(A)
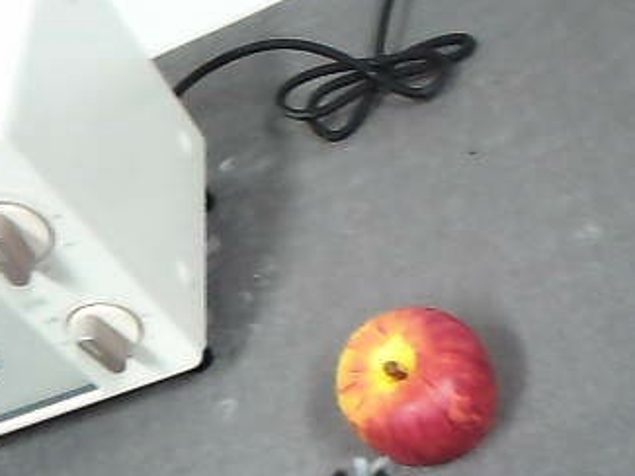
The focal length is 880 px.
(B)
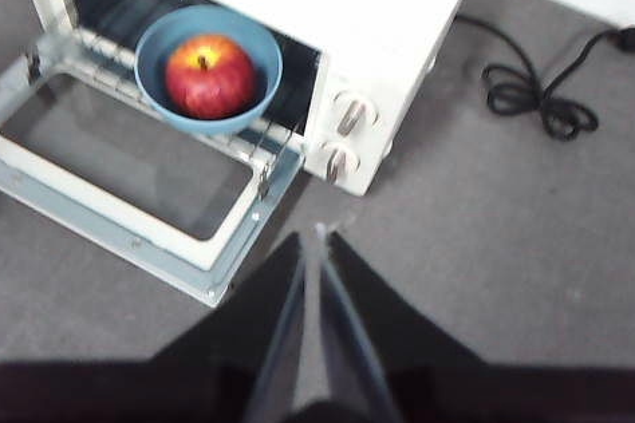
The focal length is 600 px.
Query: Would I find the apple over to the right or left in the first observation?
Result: right
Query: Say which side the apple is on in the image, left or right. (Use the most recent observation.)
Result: left
